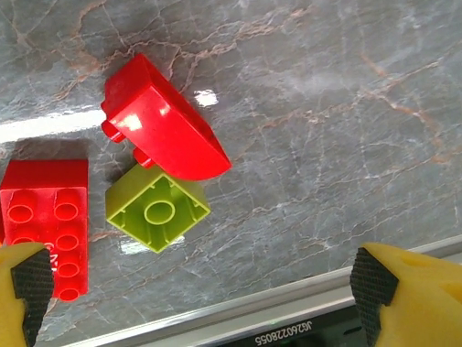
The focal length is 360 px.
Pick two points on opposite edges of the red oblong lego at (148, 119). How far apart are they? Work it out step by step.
Real size ≈ 5.2 cm
Edge pixels: (109, 78), (204, 179)
Size in the image = sqrt((204 - 109)^2 + (179 - 78)^2) = 139 px
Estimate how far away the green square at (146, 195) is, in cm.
16.0
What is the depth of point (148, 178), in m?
0.14
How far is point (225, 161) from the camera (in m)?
0.13
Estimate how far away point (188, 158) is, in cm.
12.8
